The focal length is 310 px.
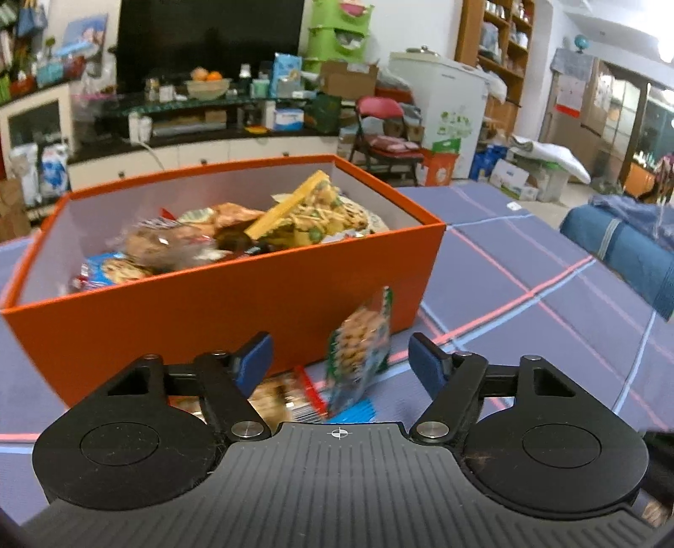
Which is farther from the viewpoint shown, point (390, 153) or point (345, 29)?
point (345, 29)

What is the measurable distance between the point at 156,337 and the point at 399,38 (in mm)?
2496

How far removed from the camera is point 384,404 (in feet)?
0.666

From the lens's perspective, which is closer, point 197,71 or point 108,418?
point 108,418

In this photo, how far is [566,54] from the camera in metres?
2.505

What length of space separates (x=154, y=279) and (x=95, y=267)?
81mm

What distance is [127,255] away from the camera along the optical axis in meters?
0.172

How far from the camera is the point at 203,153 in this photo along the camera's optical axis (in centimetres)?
127.1

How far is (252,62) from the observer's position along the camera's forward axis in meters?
1.375

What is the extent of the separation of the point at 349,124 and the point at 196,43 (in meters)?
0.963

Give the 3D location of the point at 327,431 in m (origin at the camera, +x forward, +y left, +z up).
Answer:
(0.062, 0.004, -0.037)

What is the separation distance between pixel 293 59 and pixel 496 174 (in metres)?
1.692

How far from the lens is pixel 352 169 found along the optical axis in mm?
302

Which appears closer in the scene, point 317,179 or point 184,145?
point 317,179

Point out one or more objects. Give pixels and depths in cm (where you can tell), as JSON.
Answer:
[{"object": "clear biscuit packet", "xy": [282, 396]}, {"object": "orange box", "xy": [236, 308], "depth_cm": 15.7}, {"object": "green-edged cookie packet", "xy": [362, 337], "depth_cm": 17.6}, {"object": "folded blue cloth", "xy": [624, 249]}]

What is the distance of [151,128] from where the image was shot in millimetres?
1163

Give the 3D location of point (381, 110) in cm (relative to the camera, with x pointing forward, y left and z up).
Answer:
(143.9, -18.4, 76.9)

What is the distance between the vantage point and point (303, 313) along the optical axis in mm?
186
